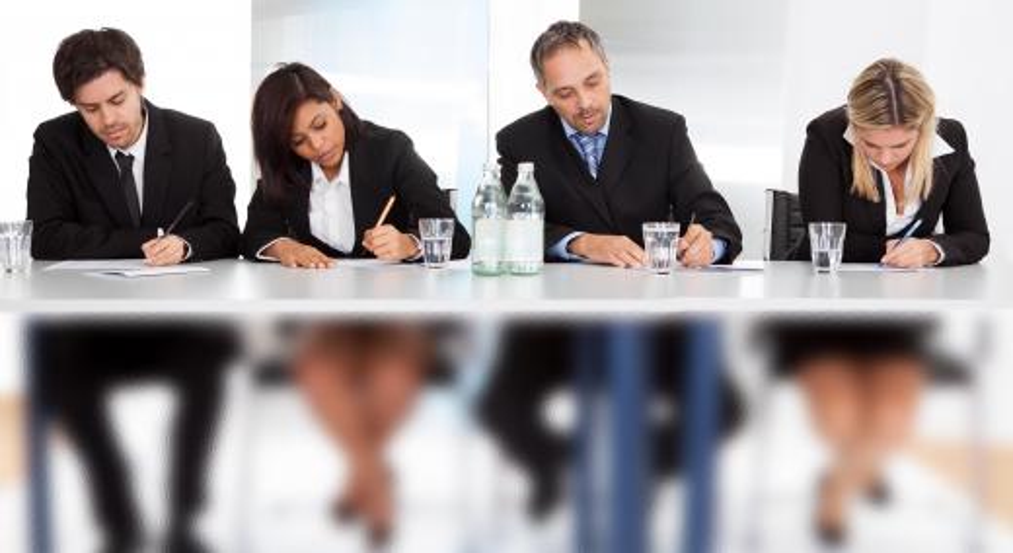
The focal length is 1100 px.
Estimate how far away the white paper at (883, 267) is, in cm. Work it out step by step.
Edges: (839, 267), (918, 269)
Physical size ≈ 17.1 cm
Size in the image = sqrt((918 - 839)^2 + (269 - 267)^2) = 79 px
Depth = focal length * physical size / size in the image = 1100 * 17.1 / 79 = 238.1 cm
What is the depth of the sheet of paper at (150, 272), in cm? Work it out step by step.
Edges: (92, 275), (208, 268)
Physical size ≈ 22.4 cm
Size in the image = sqrt((208 - 92)^2 + (275 - 268)^2) = 116 px
Depth = focal length * physical size / size in the image = 1100 * 22.4 / 116 = 212.4 cm
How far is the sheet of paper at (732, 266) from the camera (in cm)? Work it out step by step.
Edges: (708, 266), (765, 266)
Physical size ≈ 12.5 cm
Size in the image = 765 - 708 = 57 px
Depth = focal length * physical size / size in the image = 1100 * 12.5 / 57 = 241.2 cm
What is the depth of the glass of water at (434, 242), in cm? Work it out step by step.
Edges: (436, 217), (436, 267)
Physical size ≈ 10.5 cm
Size in the image = 267 - 217 = 50 px
Depth = focal length * physical size / size in the image = 1100 * 10.5 / 50 = 231.0 cm
